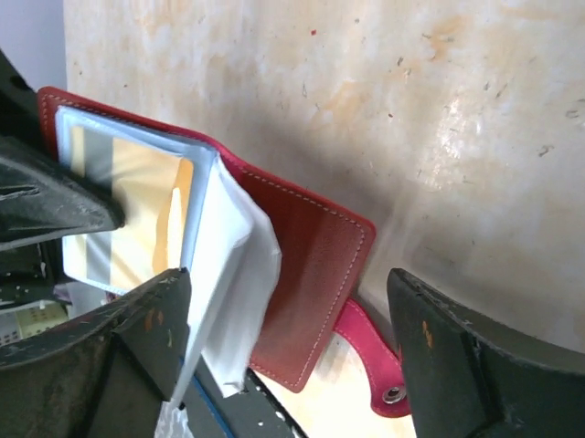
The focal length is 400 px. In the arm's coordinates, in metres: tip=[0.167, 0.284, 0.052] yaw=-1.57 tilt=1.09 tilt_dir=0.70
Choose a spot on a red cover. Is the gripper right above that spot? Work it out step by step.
Red cover: at (324, 234)
Where the gripper would land: (285, 276)
Error right in the picture ≈ 0.002 m
Error up in the picture ≈ 0.014 m
Picture right, in the arm's axes = (cos(yaw), sin(yaw)) = (cos(-1.57), sin(-1.57)) = (0.001, -1.000)
Picture up, in the arm's axes = (-sin(yaw), cos(yaw)) = (1.000, 0.001)
Move = error right * picture right + error up * picture up = 0.002 * (0.001, -1.000) + 0.014 * (1.000, 0.001) = (0.014, -0.002) m
Goal = tip + move = (0.167, 0.284) + (0.014, -0.002) = (0.181, 0.282) m
Distance to move = sqrt(0.014^2 + (-0.002)^2) = 0.014 m
Lined up (within 0.02 m)? 0.014 < 0.02, so yes
